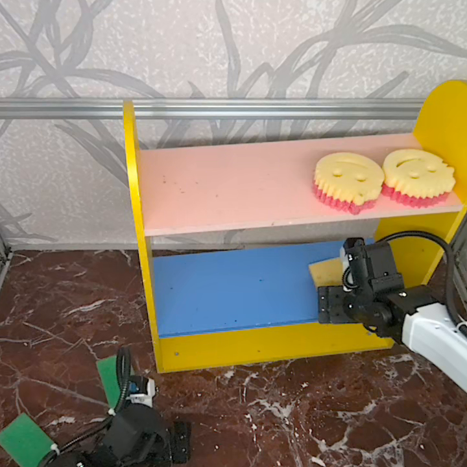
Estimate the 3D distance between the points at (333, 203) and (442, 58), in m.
0.46
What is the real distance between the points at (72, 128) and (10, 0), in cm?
25.2
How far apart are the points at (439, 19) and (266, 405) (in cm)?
78.9
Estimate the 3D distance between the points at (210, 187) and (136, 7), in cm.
37.0
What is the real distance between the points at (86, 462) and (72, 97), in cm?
71.3
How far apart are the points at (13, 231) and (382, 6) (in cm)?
96.8
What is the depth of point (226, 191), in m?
0.75
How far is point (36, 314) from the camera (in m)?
1.11
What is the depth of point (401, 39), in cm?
88.9
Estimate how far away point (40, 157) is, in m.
1.07
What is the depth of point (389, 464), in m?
0.88
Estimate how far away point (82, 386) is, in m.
0.99
